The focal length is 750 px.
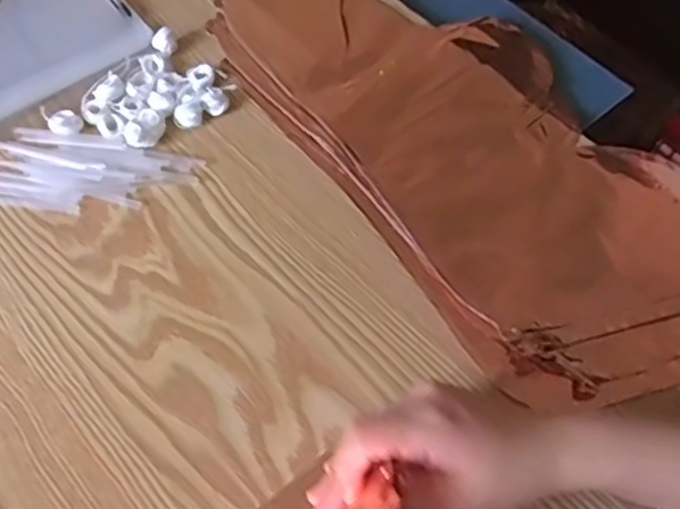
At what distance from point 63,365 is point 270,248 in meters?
0.151

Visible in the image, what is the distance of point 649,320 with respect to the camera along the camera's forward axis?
1.637ft

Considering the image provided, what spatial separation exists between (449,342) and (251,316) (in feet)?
0.406

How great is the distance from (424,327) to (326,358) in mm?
65

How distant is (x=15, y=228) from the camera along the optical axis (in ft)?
1.590

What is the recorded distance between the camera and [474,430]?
0.361 m

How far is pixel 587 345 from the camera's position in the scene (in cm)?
48.4

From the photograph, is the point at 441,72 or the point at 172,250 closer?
the point at 172,250

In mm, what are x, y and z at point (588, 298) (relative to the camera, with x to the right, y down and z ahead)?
(158, 28, 502)

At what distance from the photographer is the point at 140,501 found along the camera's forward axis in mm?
409

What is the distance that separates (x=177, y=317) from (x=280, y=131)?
16.4cm

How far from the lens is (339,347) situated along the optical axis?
468 millimetres

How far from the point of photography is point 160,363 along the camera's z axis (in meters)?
0.449

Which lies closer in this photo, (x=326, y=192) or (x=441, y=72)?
(x=326, y=192)

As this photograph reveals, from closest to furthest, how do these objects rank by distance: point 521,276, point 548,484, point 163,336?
point 548,484
point 163,336
point 521,276

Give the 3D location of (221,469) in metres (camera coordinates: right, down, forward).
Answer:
(-0.067, 0.121, 0.422)

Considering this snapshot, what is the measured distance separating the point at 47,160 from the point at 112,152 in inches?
1.76

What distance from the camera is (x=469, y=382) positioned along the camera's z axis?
0.463 metres

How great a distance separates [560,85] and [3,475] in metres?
0.489

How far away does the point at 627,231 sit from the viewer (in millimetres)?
530

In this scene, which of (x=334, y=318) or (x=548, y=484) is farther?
(x=334, y=318)

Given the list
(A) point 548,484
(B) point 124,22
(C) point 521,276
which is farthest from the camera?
(B) point 124,22

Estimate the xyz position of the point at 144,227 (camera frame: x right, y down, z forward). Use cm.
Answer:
(-13.2, -1.8, 49.5)
